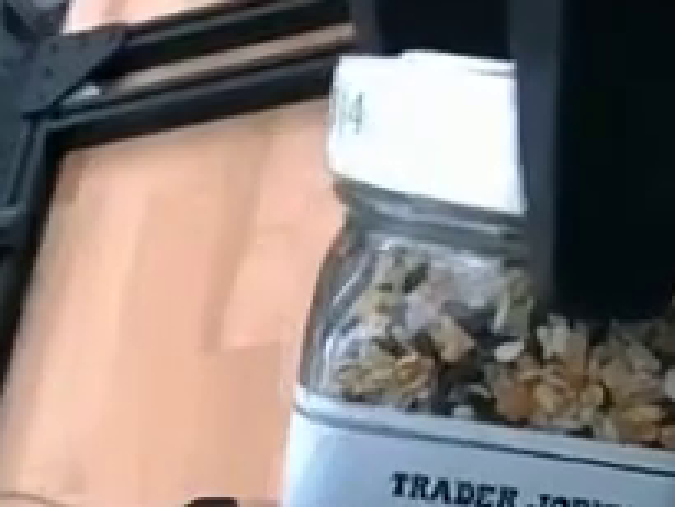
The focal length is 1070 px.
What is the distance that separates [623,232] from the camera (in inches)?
3.69

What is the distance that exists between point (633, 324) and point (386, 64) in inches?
1.37

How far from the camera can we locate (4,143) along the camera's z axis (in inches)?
25.32

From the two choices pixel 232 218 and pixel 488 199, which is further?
pixel 232 218

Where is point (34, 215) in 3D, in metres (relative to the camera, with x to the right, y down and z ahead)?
(-0.170, -0.020, 0.613)

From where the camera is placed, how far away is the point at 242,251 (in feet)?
1.809

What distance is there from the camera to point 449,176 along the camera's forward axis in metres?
0.103

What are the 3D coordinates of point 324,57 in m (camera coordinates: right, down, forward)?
(-0.007, -0.104, 0.592)

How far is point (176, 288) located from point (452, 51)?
433 millimetres

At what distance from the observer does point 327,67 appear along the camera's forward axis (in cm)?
58.5

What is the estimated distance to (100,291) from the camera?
57.2 cm

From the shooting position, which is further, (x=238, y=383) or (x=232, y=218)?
(x=232, y=218)

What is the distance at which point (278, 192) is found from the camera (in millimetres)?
567

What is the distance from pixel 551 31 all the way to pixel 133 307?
486mm

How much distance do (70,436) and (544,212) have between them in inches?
18.24

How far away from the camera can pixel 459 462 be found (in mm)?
104

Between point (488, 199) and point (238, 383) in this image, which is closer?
point (488, 199)

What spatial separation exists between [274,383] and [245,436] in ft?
0.095

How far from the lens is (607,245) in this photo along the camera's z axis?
0.309 ft

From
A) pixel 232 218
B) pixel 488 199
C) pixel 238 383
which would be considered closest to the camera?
pixel 488 199

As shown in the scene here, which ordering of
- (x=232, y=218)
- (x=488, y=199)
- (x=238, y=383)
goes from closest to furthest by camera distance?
(x=488, y=199) → (x=238, y=383) → (x=232, y=218)

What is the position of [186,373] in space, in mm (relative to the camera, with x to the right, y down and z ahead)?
(-73, 59, 519)
